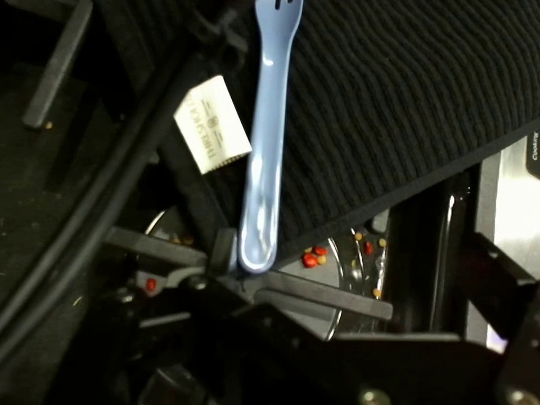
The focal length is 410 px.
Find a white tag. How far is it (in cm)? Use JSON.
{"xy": [206, 114], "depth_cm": 20.0}
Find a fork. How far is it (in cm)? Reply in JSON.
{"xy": [266, 206], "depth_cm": 19.3}
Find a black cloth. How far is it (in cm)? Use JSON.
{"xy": [431, 77], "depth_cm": 23.0}
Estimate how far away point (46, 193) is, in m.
0.26
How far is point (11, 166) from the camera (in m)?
0.26
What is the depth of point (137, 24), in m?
0.21
